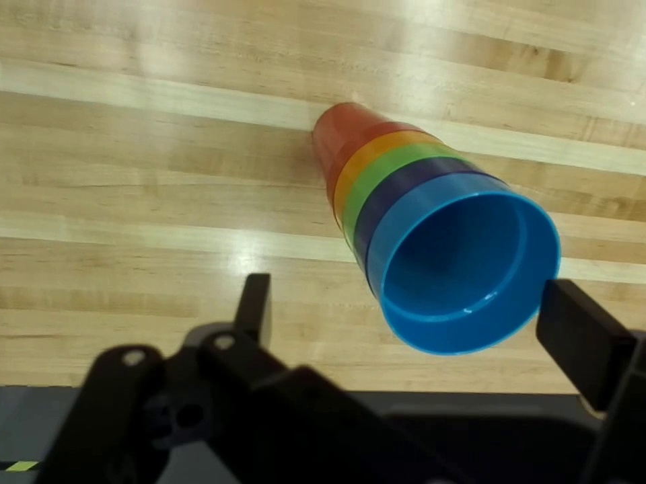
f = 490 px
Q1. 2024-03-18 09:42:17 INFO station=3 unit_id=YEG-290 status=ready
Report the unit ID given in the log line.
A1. The unit ID is YEG-290.

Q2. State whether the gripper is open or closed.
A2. The gripper is open.

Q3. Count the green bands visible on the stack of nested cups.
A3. One green band.

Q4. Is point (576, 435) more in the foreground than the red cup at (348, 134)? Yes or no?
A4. Yes.

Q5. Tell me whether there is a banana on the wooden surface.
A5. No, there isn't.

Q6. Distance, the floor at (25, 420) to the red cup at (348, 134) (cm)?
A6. 184.7 centimetres.

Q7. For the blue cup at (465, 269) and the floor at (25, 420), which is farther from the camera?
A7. The floor.

